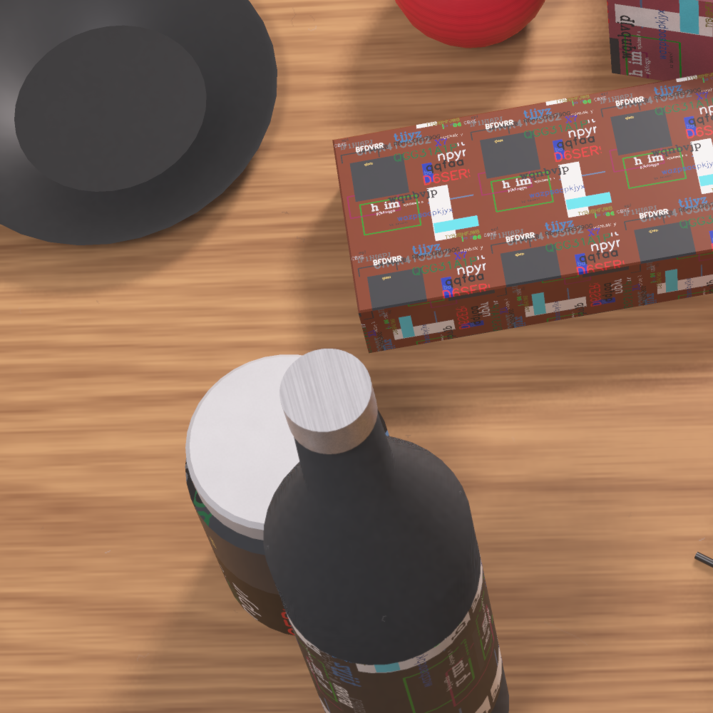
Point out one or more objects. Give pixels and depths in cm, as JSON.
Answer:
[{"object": "plate", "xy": [126, 112], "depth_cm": 128.7}]

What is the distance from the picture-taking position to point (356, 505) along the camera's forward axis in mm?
916

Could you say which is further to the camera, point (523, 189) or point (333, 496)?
point (523, 189)

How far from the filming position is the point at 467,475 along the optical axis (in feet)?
3.88

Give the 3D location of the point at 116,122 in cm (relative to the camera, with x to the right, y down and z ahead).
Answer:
(-11.4, -11.1, 128.5)

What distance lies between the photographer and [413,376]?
1209 millimetres

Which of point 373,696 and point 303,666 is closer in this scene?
point 373,696

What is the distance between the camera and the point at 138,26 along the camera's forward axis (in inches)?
51.51

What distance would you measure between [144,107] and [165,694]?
0.29 m

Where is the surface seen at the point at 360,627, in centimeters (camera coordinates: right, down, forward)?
(0.1, 9.6, 95.6)

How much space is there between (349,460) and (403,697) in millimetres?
164

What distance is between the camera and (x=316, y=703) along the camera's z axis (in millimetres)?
1144

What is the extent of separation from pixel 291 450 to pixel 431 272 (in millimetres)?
149

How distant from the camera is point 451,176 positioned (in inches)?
47.50

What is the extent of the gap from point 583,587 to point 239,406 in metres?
0.18

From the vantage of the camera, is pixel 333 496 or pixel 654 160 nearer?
pixel 333 496

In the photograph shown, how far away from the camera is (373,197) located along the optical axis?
1206 mm

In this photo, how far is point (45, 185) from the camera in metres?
1.27
